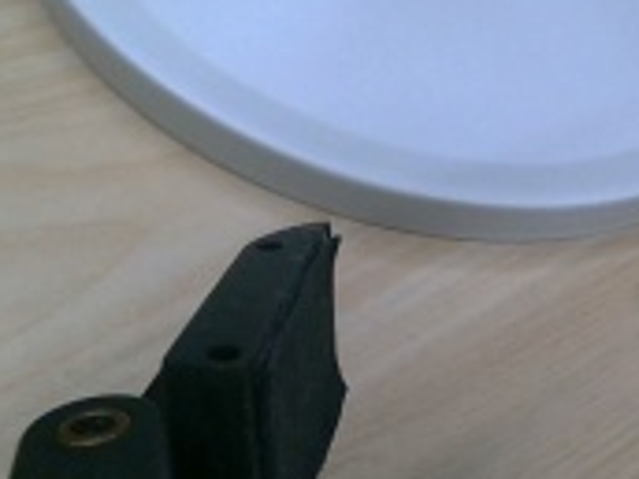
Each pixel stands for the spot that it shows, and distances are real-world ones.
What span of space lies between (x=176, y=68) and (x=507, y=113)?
0.225 feet

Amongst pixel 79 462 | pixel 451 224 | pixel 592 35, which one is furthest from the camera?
pixel 592 35

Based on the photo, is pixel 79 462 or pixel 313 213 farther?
pixel 313 213

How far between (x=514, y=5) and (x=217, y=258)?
95 mm

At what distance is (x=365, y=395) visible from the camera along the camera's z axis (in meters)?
0.15

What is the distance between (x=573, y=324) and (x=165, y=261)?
81mm

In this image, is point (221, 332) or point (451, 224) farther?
point (451, 224)

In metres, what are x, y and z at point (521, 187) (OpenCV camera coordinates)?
(0.042, -0.011, 0.162)

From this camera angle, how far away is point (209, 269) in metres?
0.16

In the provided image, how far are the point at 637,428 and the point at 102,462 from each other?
0.11 m

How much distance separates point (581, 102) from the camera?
179 mm

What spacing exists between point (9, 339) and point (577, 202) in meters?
0.11

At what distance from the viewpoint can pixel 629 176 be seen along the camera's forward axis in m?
0.17

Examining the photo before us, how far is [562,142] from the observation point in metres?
0.17

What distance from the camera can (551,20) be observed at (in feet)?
0.63

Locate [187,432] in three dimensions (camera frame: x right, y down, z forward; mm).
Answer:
(-12, 18, 78)

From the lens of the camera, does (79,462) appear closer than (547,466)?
Yes

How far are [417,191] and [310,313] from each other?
70 mm

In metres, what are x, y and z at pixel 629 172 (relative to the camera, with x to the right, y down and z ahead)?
(0.068, -0.015, 0.168)

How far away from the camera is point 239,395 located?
0.249 ft

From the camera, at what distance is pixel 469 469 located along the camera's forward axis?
14.0 centimetres

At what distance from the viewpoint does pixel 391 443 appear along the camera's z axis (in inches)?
5.59

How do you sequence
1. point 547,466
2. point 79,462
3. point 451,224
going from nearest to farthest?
point 79,462 < point 547,466 < point 451,224
